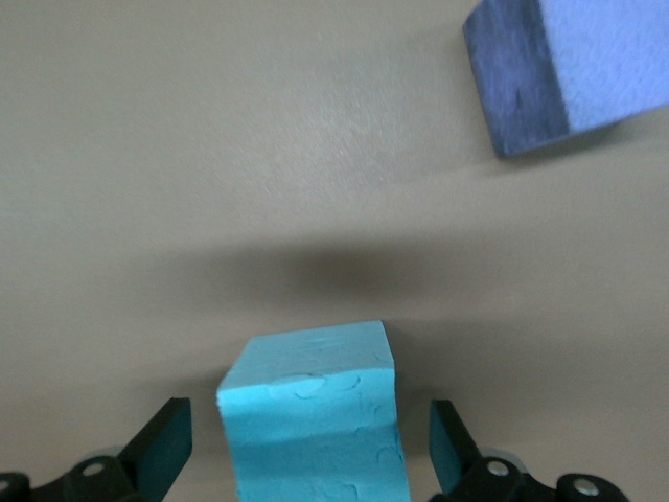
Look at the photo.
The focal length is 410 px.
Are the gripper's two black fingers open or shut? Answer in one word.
Open
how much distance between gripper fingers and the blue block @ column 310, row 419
~3.0 cm
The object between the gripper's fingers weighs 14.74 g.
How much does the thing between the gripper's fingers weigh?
It weighs 14.74 g.
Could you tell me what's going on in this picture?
A light blue block sits between the two black fingers of a gripper at the bottom of the view. Another block, a darker blue, is partly visible in the top right corner. Both are on a plain beige-grey surface with soft shadows.
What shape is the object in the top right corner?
It looks like a box-shaped block with flat sides and straight edges.
